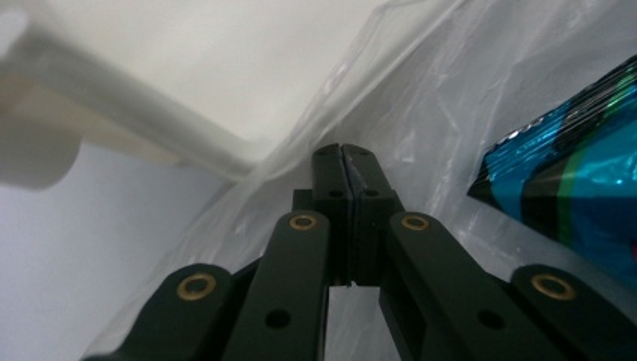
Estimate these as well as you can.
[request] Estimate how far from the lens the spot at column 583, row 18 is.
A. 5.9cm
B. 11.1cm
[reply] B
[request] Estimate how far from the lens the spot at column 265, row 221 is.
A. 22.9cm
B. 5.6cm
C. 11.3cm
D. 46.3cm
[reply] C
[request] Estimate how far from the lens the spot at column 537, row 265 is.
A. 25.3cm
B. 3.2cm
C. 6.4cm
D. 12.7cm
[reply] C
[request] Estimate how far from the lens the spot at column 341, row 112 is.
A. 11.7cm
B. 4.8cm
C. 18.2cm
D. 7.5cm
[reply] A
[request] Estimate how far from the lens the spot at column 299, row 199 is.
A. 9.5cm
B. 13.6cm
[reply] A
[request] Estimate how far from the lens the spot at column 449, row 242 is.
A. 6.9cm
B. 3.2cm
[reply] A
